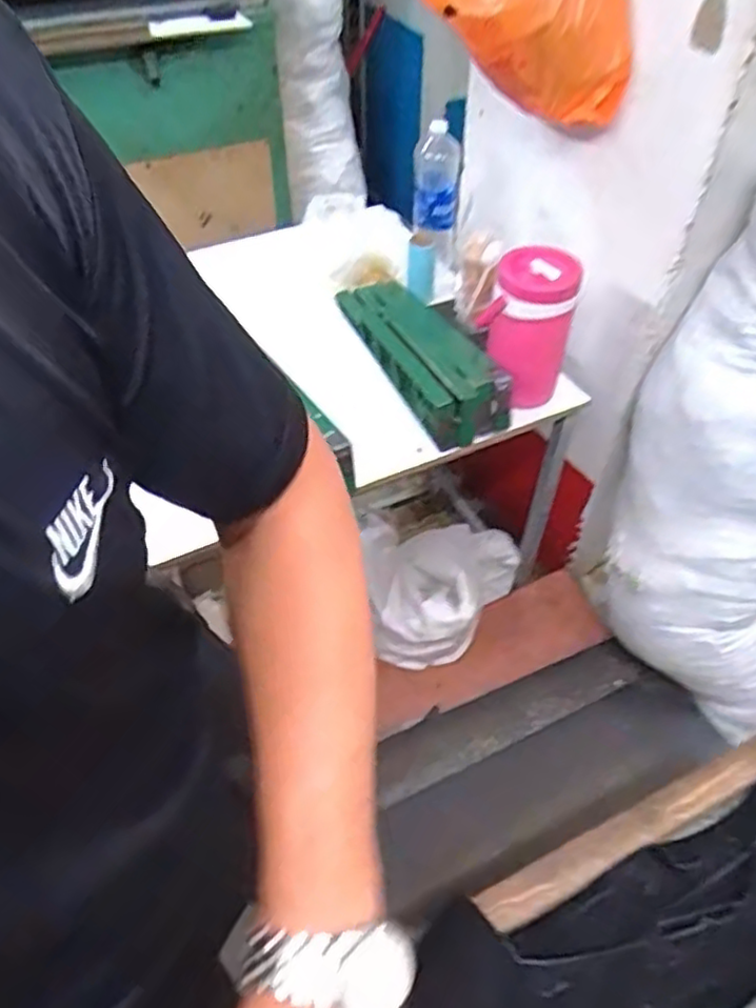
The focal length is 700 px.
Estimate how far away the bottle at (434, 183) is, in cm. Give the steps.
Opposite edges: (437, 118), (436, 232)
Physical size ≈ 23.7 cm
Apparent size = √((437 - 436)² + (232 - 118)²) = 114 px
Distance = focal length × physical size / apparent size = 700 × 23.7 / 114 = 145.5 cm
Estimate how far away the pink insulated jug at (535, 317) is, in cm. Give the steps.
Opposite edges: (552, 247), (513, 408)
Physical size ≈ 29.3 cm
Apparent size = √((552 - 513)² + (408 - 247)²) = 166 px
Distance = focal length × physical size / apparent size = 700 × 29.3 / 166 = 123.6 cm
